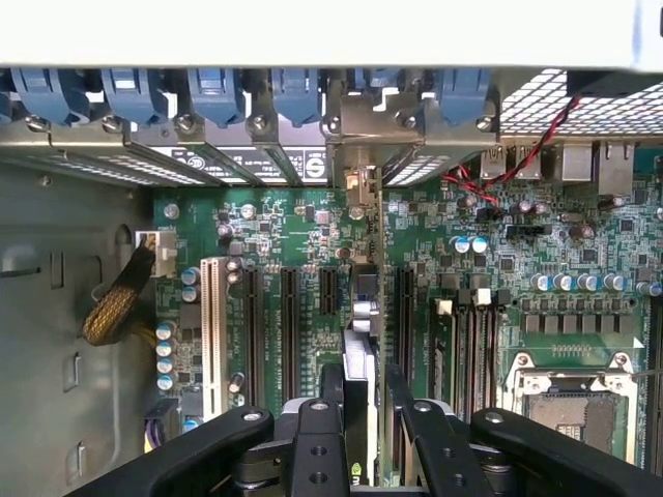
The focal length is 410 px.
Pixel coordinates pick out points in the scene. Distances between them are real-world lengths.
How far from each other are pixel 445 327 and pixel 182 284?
0.479 ft

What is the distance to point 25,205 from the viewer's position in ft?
0.455

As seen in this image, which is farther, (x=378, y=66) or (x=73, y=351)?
(x=73, y=351)

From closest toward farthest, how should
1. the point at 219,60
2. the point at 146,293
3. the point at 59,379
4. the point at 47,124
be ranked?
the point at 219,60, the point at 47,124, the point at 59,379, the point at 146,293

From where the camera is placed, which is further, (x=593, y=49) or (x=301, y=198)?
(x=301, y=198)

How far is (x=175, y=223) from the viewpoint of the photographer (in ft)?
0.728

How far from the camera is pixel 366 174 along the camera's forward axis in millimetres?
165

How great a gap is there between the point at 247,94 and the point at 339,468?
91 mm

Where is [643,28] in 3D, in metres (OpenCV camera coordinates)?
(0.054, -0.039, 0.070)

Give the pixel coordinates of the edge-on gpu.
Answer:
(361, 342)

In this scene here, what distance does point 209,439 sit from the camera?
90 millimetres

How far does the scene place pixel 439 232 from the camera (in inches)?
8.74

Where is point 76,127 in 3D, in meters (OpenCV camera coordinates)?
(-0.069, -0.034, 0.110)

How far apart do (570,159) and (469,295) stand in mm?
80

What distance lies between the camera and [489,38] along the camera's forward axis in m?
0.069

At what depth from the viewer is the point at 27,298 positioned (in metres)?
0.141

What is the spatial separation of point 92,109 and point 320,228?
0.130 meters

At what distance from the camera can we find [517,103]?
13.6cm
